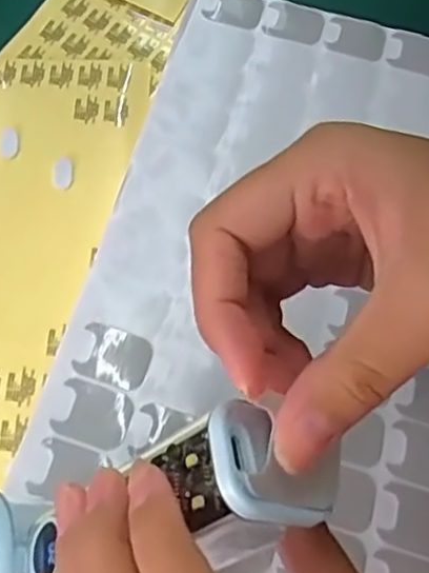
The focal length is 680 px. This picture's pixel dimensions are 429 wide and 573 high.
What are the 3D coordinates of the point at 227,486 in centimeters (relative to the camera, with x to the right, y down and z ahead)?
(0.3, 4.8, 17.9)

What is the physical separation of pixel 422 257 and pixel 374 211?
1.7 centimetres

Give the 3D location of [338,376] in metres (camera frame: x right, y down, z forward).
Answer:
(0.031, 0.022, 0.179)

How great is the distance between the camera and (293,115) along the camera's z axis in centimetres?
36.7

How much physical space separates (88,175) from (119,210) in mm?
36

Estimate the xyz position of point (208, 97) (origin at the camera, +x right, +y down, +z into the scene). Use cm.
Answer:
(-0.3, -10.5, 36.5)

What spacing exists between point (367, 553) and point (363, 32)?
26.7 centimetres

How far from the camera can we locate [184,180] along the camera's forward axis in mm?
352

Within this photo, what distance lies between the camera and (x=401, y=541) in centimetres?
31.3

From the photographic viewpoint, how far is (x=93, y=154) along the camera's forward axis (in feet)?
1.22

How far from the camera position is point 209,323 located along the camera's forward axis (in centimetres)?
18.1

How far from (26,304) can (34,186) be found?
0.213ft

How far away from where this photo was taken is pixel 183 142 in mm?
357

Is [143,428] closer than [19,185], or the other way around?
[143,428]

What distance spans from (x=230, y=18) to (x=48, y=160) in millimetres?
135

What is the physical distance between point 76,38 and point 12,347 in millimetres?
185

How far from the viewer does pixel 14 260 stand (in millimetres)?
360

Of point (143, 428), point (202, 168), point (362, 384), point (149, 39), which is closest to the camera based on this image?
point (362, 384)

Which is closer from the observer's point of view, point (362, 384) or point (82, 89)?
point (362, 384)

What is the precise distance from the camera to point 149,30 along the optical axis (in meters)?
0.39

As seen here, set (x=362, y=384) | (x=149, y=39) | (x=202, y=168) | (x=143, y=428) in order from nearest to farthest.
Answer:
1. (x=362, y=384)
2. (x=143, y=428)
3. (x=202, y=168)
4. (x=149, y=39)

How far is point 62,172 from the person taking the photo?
367 mm

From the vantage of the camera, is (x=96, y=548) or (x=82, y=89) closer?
(x=96, y=548)
